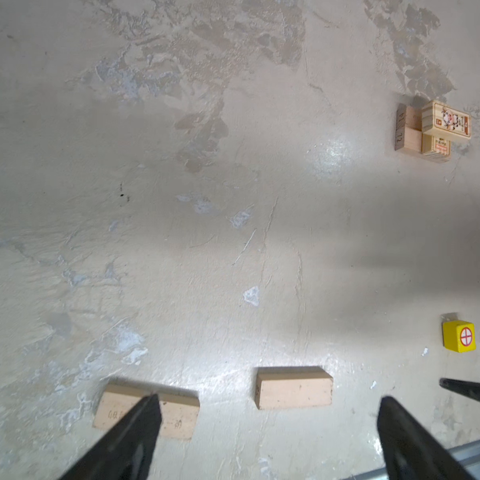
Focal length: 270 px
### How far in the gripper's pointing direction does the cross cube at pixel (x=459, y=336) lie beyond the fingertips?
about 16.7 cm

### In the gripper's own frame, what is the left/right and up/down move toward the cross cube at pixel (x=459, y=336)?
right: 22.7 cm and down: 15.8 cm

